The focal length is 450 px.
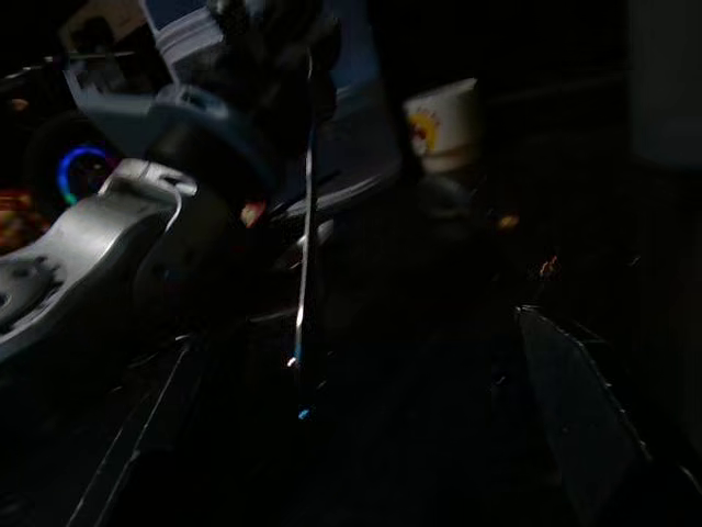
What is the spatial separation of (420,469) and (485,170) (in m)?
0.376

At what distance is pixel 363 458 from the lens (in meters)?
0.175

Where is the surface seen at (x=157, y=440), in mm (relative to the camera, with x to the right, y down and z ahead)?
(-29, 29, 65)

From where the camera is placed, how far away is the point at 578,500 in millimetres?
77

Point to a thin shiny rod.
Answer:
(307, 243)

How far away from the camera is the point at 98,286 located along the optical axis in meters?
0.154

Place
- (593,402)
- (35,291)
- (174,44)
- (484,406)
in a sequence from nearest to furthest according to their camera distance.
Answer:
(593,402) < (35,291) < (484,406) < (174,44)

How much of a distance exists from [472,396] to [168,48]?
0.472m

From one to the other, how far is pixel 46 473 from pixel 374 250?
0.835 ft

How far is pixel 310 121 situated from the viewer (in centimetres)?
21.4

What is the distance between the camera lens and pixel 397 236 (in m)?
0.383

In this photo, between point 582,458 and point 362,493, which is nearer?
point 582,458

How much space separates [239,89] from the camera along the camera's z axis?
0.200 meters

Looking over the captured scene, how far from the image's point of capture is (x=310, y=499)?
0.539ft

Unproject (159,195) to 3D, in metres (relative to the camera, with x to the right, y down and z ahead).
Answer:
(-0.079, -0.022, 0.178)

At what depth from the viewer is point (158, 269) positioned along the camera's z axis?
171 millimetres

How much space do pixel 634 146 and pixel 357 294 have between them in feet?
0.958
